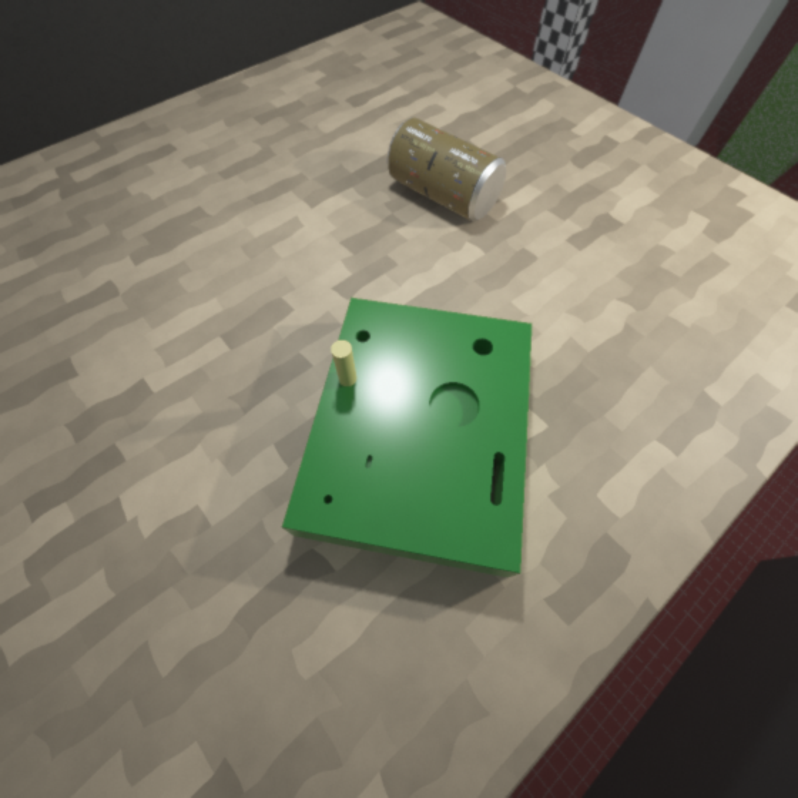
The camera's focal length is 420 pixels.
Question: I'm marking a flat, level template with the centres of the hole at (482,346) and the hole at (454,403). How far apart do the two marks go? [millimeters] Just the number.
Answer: 61

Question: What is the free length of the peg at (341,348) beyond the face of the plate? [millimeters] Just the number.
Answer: 43

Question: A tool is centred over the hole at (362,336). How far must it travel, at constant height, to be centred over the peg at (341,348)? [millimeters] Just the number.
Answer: 43

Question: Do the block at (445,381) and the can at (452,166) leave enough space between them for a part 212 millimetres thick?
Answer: no

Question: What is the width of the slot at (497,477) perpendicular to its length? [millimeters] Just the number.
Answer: 8

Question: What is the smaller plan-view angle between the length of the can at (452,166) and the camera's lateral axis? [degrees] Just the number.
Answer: 40

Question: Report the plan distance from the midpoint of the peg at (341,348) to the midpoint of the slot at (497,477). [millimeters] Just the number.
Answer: 141

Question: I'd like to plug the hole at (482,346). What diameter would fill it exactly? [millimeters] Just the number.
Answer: 18

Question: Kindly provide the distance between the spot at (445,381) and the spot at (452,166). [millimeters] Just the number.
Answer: 245

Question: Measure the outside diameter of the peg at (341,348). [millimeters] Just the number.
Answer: 15

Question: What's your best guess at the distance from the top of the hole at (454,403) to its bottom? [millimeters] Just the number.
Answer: 7

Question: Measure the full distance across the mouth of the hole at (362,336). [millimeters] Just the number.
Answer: 13

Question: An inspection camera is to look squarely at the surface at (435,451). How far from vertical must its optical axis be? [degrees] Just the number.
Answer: 0

